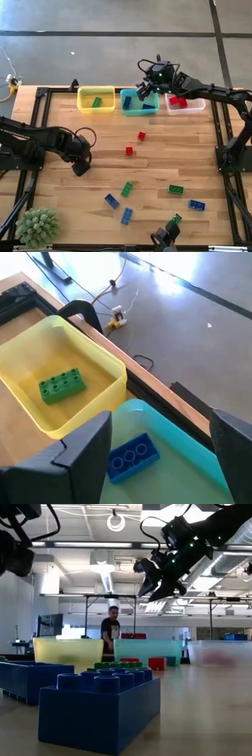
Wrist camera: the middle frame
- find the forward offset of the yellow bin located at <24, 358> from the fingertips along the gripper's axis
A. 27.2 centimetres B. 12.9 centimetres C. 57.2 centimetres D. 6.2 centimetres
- A. 27.2 centimetres
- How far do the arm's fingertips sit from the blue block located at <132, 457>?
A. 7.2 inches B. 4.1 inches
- A. 7.2 inches
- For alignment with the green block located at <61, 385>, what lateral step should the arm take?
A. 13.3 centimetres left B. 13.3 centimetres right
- A. 13.3 centimetres left
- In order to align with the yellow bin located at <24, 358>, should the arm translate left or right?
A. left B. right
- A. left
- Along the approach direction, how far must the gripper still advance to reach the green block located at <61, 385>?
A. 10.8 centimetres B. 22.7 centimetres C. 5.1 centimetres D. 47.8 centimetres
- B. 22.7 centimetres
